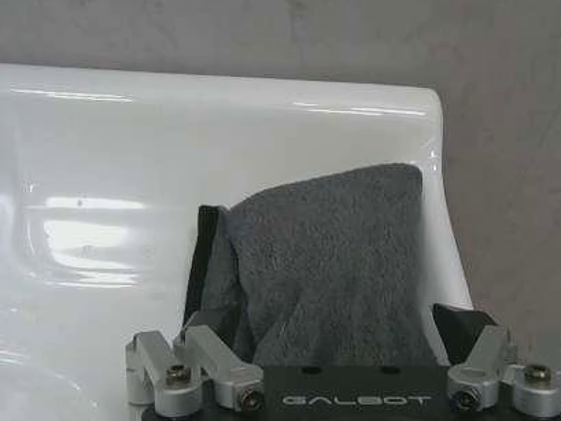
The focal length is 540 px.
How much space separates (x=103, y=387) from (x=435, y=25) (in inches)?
9.15

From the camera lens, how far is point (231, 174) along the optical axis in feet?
0.902

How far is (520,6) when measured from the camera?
24.9cm

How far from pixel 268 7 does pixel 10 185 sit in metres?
0.162

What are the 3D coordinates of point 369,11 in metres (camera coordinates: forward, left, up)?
(0.251, -0.043, 0.096)

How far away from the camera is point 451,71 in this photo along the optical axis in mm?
277

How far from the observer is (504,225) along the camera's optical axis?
14.64 inches

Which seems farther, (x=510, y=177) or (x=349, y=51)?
(x=510, y=177)

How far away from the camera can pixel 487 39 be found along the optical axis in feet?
0.860

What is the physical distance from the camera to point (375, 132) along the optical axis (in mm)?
269

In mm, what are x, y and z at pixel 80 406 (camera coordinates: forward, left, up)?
(244, 89, -87)

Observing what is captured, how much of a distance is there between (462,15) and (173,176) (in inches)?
6.52

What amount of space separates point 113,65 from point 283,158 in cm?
9.9

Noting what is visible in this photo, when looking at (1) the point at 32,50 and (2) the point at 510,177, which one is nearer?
(1) the point at 32,50

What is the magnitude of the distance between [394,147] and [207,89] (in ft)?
0.324

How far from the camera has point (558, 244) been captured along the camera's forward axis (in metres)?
0.389

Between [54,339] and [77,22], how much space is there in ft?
0.495

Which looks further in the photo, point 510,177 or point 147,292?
point 510,177

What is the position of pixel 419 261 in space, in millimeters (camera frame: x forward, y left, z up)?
(234, -61, -22)

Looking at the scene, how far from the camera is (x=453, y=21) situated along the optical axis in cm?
25.5

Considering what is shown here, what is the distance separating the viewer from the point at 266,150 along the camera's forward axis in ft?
0.890
